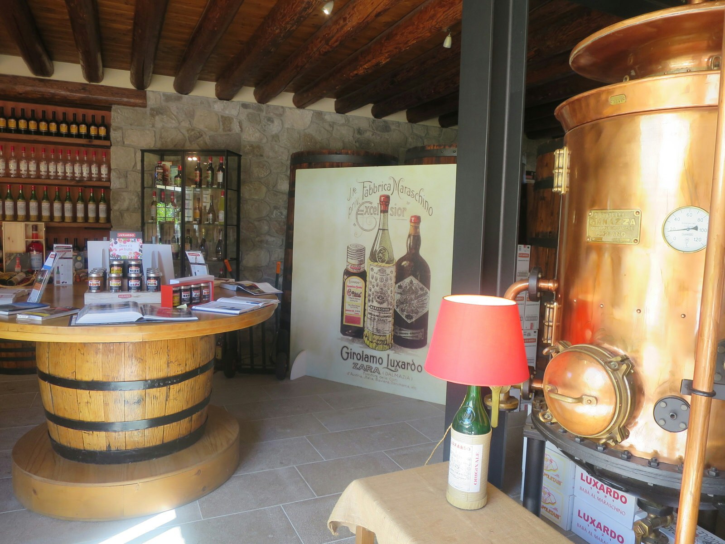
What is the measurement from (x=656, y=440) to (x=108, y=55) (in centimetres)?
518

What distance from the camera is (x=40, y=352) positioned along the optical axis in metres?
2.25

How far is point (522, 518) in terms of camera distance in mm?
1307

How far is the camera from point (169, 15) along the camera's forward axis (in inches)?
146

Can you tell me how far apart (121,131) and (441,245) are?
3.50 m

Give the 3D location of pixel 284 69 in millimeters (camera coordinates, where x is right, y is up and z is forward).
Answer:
(-720, 1875, 4602)

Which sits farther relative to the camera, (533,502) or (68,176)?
(68,176)

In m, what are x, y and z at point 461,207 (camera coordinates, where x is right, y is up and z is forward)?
(0.40, 0.26, 2.00)

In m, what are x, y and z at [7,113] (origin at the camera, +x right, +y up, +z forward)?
(-3.49, 1.56, 4.89)

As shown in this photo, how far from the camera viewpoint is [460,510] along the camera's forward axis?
1324 mm

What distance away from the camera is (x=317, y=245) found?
4.39 metres

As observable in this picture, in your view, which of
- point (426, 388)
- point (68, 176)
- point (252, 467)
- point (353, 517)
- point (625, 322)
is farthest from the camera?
point (68, 176)

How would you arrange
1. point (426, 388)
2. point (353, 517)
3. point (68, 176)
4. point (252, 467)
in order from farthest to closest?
point (68, 176) > point (426, 388) > point (252, 467) > point (353, 517)

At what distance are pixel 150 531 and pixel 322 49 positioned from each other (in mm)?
3429

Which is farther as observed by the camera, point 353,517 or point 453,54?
point 453,54

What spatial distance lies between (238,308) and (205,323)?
0.29 meters

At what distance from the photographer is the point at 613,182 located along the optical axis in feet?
3.98

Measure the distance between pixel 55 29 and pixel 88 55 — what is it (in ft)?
0.91

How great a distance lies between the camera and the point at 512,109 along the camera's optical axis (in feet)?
6.17

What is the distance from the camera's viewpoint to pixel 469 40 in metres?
1.93

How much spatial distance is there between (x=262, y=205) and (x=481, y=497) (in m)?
4.56

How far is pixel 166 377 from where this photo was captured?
89.0 inches

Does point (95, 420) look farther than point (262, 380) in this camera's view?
No
